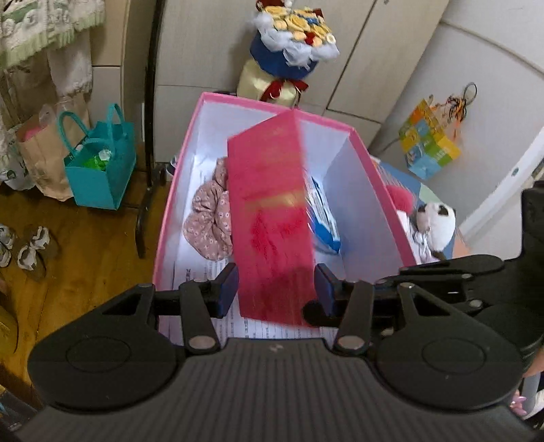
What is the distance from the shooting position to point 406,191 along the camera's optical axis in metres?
0.393

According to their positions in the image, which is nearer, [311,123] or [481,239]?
[311,123]

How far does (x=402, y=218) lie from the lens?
1.182 ft

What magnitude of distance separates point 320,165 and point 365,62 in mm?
806

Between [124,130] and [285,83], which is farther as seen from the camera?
[124,130]

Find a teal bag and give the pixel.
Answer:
[102, 170]

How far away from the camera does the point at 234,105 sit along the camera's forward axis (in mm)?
289

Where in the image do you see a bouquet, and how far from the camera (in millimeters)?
(294, 37), 536 millimeters

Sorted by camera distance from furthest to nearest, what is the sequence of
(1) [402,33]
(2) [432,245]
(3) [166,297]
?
(1) [402,33]
(2) [432,245]
(3) [166,297]

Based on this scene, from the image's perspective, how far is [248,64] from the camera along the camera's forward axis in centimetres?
70.6

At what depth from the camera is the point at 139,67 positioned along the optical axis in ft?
2.947

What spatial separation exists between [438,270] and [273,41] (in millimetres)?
606

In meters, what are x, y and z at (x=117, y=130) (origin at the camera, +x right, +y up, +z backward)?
(-0.600, 0.300, -0.802)

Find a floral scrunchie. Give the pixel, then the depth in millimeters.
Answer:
[209, 221], 264 millimeters

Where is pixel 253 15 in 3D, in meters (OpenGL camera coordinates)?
(-0.059, 0.548, -0.563)

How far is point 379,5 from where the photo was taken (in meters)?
0.674

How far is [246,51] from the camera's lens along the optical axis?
0.776 metres

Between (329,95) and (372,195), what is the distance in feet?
2.854

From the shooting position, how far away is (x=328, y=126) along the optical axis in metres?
0.320

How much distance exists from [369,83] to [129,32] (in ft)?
3.395
